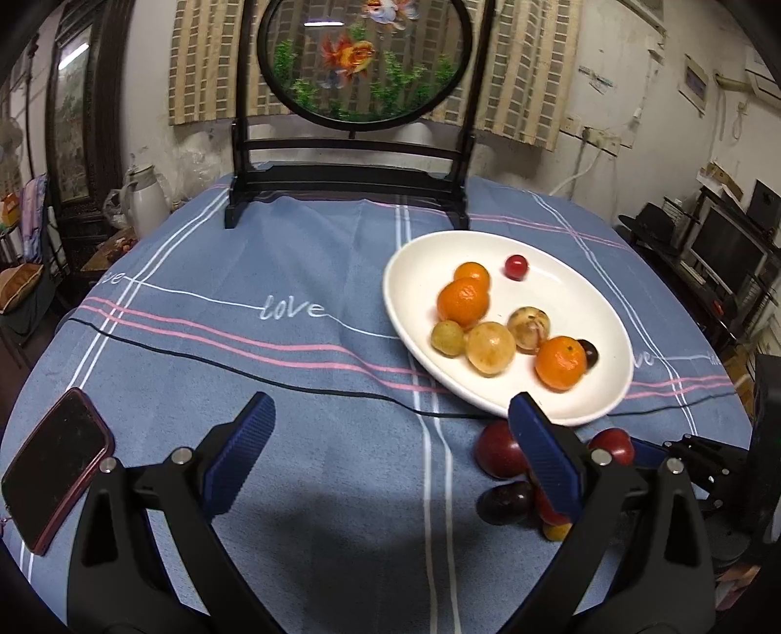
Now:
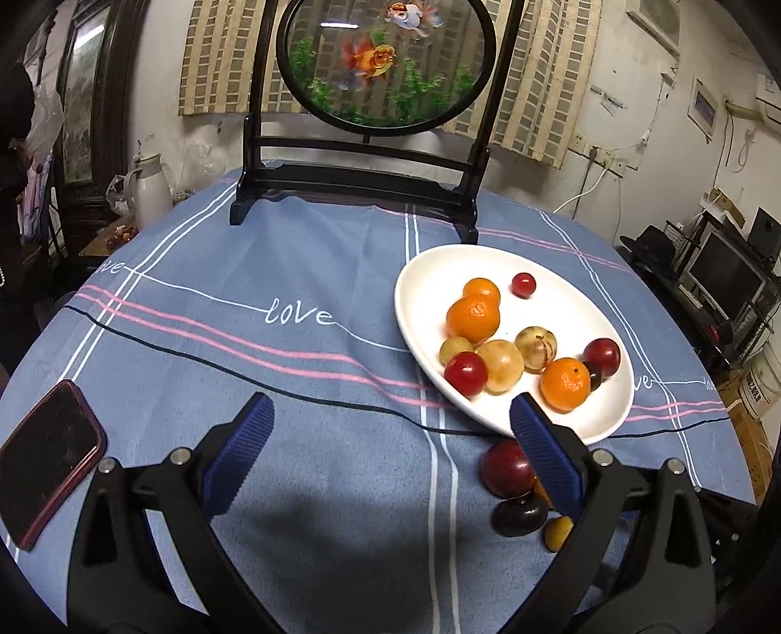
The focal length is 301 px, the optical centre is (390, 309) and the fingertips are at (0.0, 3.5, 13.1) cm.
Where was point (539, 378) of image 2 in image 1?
[533, 358]
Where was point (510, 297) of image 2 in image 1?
[502, 280]
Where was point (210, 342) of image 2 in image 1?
[208, 341]
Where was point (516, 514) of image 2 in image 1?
[513, 498]
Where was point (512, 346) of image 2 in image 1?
[503, 328]
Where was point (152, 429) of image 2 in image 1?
[157, 428]
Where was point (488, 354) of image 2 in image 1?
[478, 337]
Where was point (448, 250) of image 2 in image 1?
[437, 237]
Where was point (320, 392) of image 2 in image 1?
[315, 382]
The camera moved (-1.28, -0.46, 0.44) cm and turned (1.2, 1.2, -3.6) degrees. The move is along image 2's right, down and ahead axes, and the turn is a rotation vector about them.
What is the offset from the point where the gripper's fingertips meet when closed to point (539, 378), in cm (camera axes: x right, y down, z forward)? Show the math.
In image 1: (533, 358)
Lens distortion: too large to triangulate
Depth by eye ≈ 23.6 cm
Right of the camera ≈ 13.1 cm
Down from the camera ≈ 6.0 cm
Offset = (right, down, depth) - fingertips = (13.1, 6.0, 23.6) - (0.0, 3.5, 13.1) = (13.1, 2.5, 10.5) cm
Between the fingers? no
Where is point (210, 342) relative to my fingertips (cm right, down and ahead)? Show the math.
In image 1: (208, 341)
Lens distortion: too large to triangulate
Depth by eye ≈ 20.5 cm
Right of the camera ≈ -14.2 cm
Down from the camera ≈ 2.6 cm
Offset = (right, down, depth) - fingertips = (-14.2, 2.6, 20.5) - (0.0, 3.5, 13.1) = (-14.2, -0.9, 7.4) cm
Between the fingers? no
